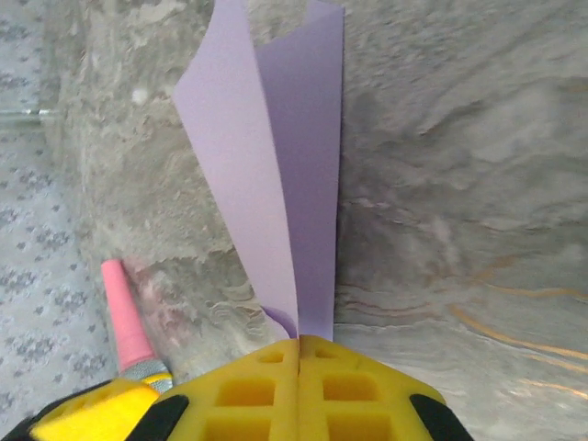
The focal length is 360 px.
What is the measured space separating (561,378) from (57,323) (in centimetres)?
69.8

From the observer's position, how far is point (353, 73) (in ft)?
0.438

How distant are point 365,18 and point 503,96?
56mm

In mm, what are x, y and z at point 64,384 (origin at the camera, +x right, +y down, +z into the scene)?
(-373, 265, 574)

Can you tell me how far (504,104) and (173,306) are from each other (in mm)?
307

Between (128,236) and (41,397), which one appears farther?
(41,397)

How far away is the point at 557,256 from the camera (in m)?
0.097

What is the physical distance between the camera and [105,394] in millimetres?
184

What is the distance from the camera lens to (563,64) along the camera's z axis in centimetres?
8.8

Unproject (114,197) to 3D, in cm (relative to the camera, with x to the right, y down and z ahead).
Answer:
(-20.1, -2.5, 39.6)

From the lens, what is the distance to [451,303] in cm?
12.3

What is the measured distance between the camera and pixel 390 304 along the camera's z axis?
0.466 ft

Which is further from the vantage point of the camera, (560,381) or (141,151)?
(141,151)

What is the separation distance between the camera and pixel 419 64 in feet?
0.374

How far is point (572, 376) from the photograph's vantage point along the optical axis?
0.100m

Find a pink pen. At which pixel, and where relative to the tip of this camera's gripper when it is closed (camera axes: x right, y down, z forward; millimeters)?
[124, 317], offset (-185, 68, 290)

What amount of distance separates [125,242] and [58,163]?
31.4cm

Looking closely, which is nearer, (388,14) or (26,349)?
(388,14)
